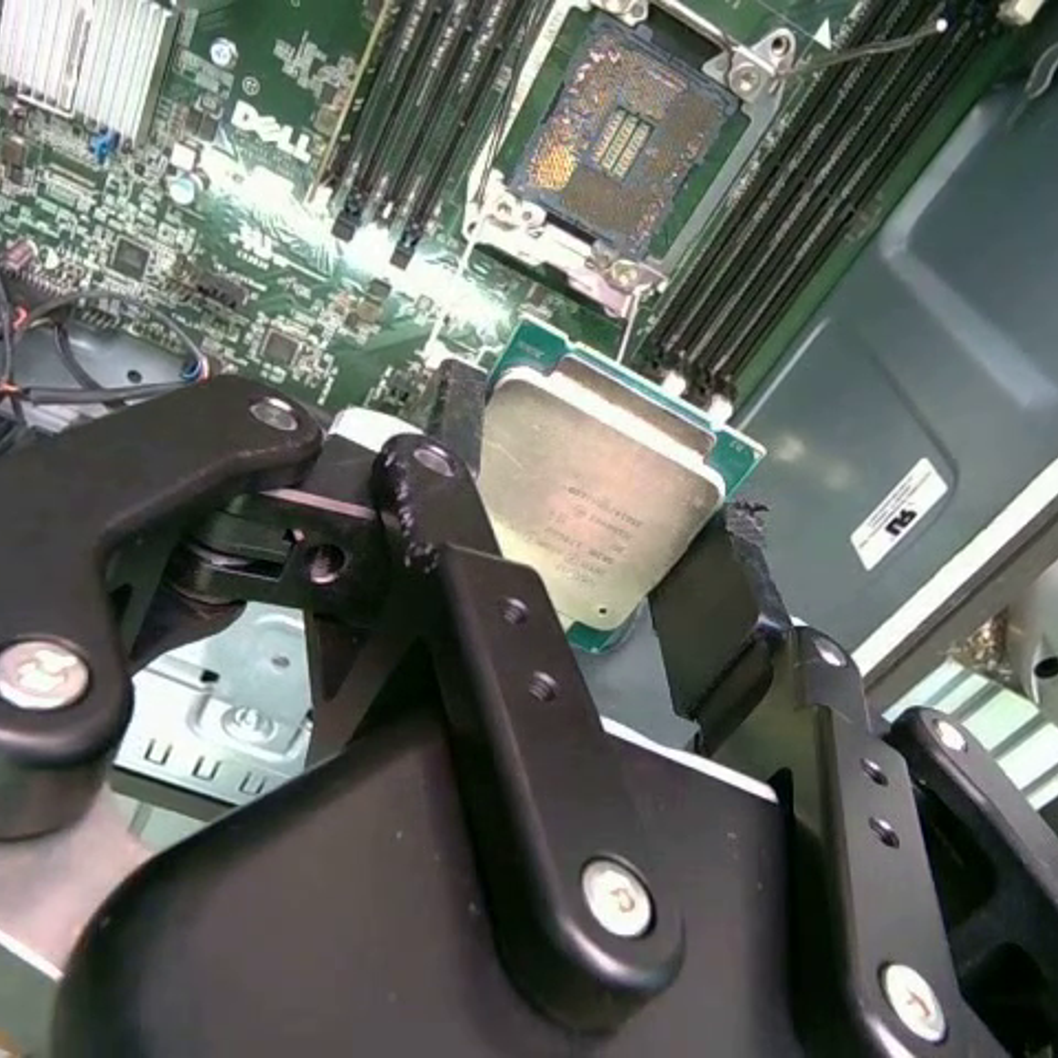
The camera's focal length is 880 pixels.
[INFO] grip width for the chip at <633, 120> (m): 0.049
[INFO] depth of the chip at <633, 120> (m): 0.273
